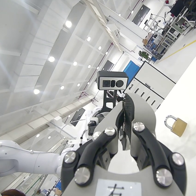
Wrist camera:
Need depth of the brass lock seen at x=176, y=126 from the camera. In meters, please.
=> 0.27 metres from the camera.
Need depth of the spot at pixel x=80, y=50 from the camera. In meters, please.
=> 4.79 metres from the camera.
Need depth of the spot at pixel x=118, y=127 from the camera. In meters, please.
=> 0.10 metres from the camera.
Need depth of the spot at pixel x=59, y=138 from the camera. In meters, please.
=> 5.29 metres from the camera.
